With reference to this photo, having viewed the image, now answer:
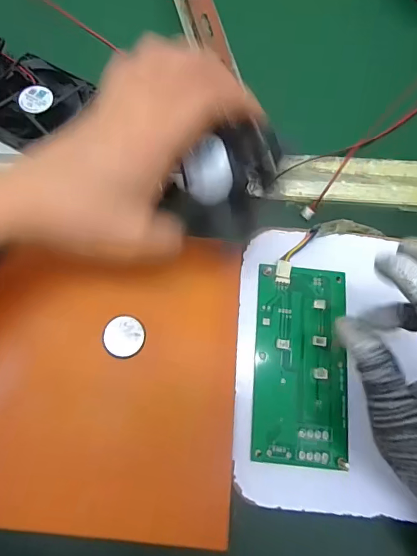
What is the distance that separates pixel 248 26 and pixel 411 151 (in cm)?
25.4

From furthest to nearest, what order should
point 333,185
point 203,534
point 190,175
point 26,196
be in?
point 333,185 → point 203,534 → point 190,175 → point 26,196

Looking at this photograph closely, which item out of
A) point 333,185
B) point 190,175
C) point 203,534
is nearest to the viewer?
point 190,175

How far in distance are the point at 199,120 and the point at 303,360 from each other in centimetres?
18.4

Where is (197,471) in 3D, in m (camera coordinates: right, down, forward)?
(-0.008, 0.127, 0.298)

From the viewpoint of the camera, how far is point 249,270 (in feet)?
1.07

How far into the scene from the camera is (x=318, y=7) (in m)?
0.48

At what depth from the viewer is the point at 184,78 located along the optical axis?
0.21 m

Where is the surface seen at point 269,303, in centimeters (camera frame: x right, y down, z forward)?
(4.4, 1.7, 32.1)

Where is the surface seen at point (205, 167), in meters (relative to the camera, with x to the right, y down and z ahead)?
(-0.002, -0.068, 0.253)

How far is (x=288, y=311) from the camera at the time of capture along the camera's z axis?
0.32 metres

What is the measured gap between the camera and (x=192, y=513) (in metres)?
0.29

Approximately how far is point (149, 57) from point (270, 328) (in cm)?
20.0

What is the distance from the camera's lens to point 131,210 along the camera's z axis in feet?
0.72

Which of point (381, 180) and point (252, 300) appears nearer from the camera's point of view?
point (252, 300)

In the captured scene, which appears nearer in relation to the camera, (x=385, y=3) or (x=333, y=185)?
(x=333, y=185)

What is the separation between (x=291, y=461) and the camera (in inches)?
11.82

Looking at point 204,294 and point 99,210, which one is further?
point 204,294

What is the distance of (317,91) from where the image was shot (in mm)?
518

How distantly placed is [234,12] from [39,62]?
26.5 cm

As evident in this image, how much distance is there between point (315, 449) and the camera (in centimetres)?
30.3

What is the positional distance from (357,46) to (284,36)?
0.09 meters

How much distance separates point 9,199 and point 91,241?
47 mm
